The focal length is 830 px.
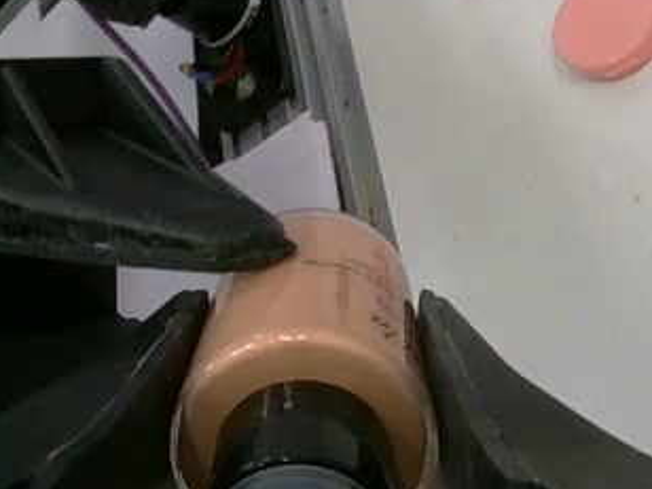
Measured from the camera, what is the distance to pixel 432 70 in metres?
0.49

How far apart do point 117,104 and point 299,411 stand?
10.0cm

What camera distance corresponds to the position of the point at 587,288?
0.38 m

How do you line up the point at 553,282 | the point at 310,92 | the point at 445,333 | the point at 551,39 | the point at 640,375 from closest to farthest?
the point at 445,333 < the point at 640,375 < the point at 553,282 < the point at 551,39 < the point at 310,92

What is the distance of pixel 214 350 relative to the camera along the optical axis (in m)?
0.11

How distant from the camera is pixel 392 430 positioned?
4.23 inches

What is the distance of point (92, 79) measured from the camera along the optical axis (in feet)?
0.58

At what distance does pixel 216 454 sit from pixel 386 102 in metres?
0.43

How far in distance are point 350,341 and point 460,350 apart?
16mm

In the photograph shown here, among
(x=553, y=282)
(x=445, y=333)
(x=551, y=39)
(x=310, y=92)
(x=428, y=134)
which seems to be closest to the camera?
(x=445, y=333)

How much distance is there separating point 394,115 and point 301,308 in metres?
0.40

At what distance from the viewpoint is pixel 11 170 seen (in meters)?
0.15

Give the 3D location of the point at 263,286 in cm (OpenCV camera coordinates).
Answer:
(-0.9, 0.6, 12.4)

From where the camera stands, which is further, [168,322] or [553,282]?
[553,282]

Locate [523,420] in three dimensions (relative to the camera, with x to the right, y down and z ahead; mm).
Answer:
(21, 19, 89)

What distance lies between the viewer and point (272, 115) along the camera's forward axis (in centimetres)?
59.2

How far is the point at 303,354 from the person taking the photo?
105 millimetres

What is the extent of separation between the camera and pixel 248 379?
106 millimetres

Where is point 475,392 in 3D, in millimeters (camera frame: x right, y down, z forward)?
(17, 17, 97)

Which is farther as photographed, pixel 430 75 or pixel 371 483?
pixel 430 75

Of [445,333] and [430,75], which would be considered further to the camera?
[430,75]

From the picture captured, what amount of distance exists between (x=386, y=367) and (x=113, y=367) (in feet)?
0.11

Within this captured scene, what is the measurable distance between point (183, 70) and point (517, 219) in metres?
0.34
